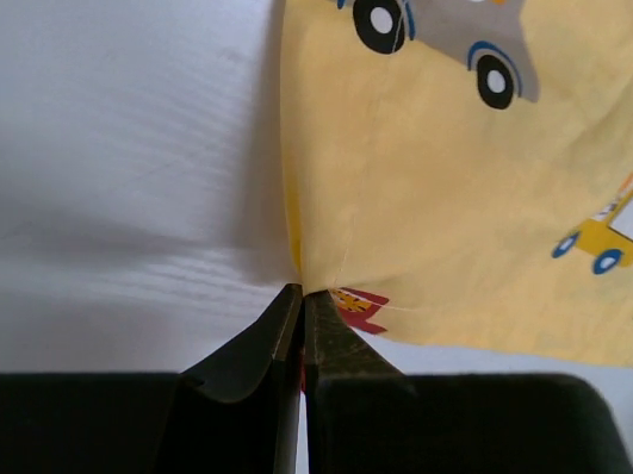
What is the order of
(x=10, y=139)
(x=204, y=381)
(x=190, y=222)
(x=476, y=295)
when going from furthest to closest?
1. (x=476, y=295)
2. (x=190, y=222)
3. (x=10, y=139)
4. (x=204, y=381)

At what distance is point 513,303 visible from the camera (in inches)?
9.18

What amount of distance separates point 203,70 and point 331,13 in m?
0.040

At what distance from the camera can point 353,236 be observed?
166 millimetres

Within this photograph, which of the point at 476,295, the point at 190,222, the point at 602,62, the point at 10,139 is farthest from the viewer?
the point at 476,295

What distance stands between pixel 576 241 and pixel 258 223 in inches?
6.63

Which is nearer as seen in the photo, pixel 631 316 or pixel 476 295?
pixel 476 295

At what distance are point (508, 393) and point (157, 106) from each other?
117mm

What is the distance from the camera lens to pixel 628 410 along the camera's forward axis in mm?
399

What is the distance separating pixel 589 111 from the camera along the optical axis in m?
0.193

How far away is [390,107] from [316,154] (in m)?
0.029

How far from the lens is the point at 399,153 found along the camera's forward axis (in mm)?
161

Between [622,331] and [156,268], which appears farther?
[622,331]

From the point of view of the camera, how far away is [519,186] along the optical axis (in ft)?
0.635

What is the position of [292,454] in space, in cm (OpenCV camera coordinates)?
(-0.6, 5.5, 11.6)

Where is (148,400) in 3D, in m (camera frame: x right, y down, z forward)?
(-0.012, 0.012, 0.033)

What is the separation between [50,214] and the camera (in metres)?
0.125

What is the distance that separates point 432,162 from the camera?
169 mm

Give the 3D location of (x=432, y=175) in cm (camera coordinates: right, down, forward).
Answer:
(4.2, -2.3, 17.1)

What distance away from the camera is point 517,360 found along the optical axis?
270 mm

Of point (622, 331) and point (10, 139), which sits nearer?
point (10, 139)

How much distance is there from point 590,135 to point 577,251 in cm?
6.6

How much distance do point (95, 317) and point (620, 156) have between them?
0.230 meters
